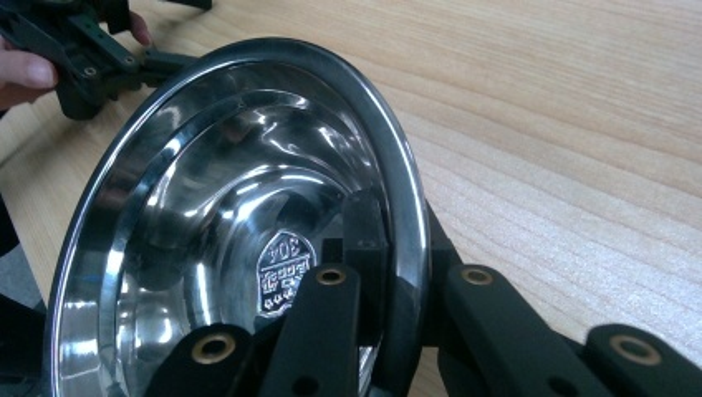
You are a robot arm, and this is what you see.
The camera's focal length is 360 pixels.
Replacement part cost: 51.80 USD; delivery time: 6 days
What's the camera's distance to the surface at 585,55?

0.149m

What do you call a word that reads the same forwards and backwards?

A palindrome

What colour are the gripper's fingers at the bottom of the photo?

The gripper's fingers are black.

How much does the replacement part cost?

51.80 USD

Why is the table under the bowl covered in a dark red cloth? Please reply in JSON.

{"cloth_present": false, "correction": "The table has no red cloth on it; its surface is bare, light-coloured wood grain."}

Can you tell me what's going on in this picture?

A black gripper is holding the rim of a shiny metal bowl tilted up over a light wooden table, with a person's hand near another black device at the upper left.

